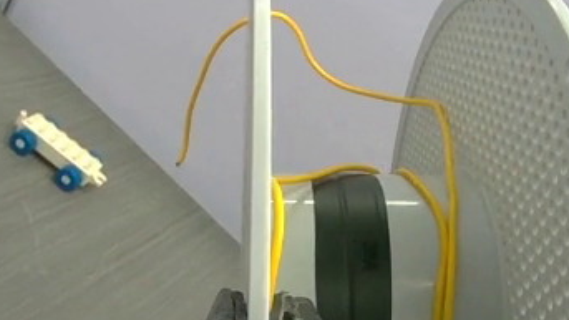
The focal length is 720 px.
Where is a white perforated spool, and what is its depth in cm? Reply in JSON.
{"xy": [503, 65], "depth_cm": 17.2}
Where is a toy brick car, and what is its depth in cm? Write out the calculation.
Location: (40, 136)
Edges: (15, 123), (95, 185)
Size in pixels = √((95 − 15)² + (185 − 123)²) = 101 px
Real size ≈ 11.1 cm
Depth = focal length × real size ÷ size in pixels = 720 × 11.1 ÷ 101 = 79.1 cm
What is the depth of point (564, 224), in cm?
13.8
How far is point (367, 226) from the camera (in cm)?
18.0
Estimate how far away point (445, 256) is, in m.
0.18
